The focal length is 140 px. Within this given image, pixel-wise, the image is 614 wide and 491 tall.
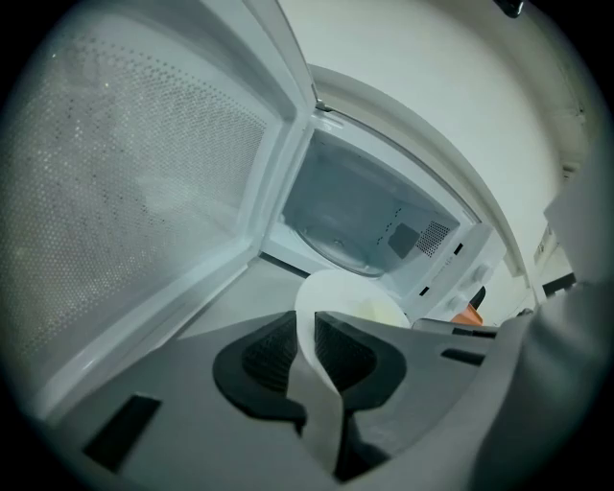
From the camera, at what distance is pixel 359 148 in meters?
0.163

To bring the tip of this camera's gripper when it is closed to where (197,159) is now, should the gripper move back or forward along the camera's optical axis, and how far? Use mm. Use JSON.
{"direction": "back", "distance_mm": 42}

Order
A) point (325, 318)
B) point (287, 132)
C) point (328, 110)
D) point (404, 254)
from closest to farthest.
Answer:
point (325, 318), point (287, 132), point (328, 110), point (404, 254)

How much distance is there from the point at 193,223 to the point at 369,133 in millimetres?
218

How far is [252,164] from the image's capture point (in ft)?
0.402

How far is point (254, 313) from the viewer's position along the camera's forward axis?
161 mm

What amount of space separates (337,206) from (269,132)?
1.195 ft

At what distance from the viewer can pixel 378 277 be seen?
11.08 inches

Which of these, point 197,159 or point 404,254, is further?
point 404,254

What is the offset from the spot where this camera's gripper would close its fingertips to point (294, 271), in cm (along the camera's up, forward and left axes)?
(0.0, 15.8, 3.0)

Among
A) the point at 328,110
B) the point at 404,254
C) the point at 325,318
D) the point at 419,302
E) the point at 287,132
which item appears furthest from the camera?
the point at 404,254

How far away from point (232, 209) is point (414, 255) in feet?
1.104

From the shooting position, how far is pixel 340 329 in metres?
0.079

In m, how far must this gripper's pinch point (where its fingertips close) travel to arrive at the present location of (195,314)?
0.121

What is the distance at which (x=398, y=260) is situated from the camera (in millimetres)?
312

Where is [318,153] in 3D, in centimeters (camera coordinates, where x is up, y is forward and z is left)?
(22.1, 32.4, -3.0)

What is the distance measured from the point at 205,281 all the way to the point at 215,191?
0.086m

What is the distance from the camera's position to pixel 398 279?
282 millimetres

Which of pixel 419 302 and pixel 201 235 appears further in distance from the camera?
pixel 419 302

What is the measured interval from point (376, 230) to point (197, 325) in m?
0.503

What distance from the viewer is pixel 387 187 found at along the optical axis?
1.185 ft

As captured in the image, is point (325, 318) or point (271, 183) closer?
point (325, 318)

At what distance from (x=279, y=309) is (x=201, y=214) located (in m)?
0.146

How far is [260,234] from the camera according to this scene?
20.5 centimetres

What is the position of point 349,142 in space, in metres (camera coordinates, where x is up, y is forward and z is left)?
(0.131, 0.161, -0.057)

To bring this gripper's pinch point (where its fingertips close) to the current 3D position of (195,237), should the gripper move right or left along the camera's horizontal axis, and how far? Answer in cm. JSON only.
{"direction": "left", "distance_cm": 9.7}

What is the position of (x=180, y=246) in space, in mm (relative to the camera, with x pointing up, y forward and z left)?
(-3, 89, 94)
